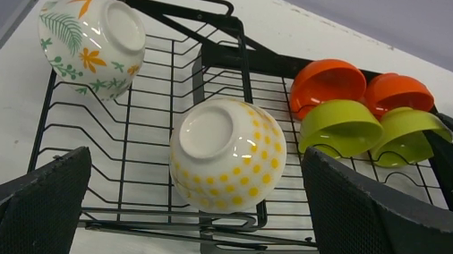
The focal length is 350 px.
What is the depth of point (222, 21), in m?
0.435
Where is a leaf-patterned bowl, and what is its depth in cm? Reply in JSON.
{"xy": [89, 43], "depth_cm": 28.9}
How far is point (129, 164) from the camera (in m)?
0.436
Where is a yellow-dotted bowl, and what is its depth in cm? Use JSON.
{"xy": [228, 155], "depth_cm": 27.4}
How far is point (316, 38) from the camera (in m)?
0.687
